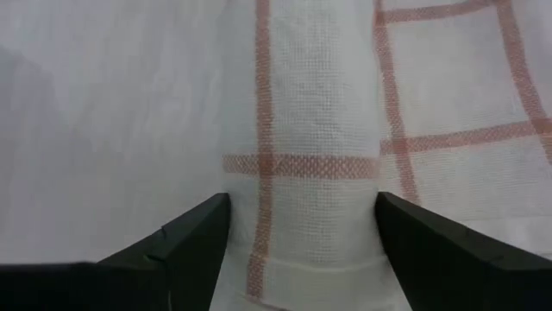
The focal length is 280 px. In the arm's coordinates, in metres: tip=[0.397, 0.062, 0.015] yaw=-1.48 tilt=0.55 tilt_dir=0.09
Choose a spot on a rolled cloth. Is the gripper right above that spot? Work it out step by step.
Rolled cloth: pixel (301, 250)
Going straight down, the gripper lands at: (303, 204)
Gap right in the image ≈ -0.001 m
Gap up in the image ≈ -0.016 m
Image right, in the arm's axes = (cos(yaw), sin(yaw)) = (cos(-1.48), sin(-1.48)) = (0.091, -0.996)
Image up, in the arm's axes = (-sin(yaw), cos(yaw)) = (0.996, 0.091)
Move = gap right · image right + gap up · image up = -0.001 · (0.091, -0.996) + (-0.016) · (0.996, 0.091) = (-0.016, 0.000) m
Target = tip + move = (0.397, 0.062) + (-0.016, 0.000) = (0.381, 0.062) m
Length of the move = √((-0.016)² + 0.000²) = 0.016 m
Lined up (within 0.02 m)? 0.016 < 0.02, so yes
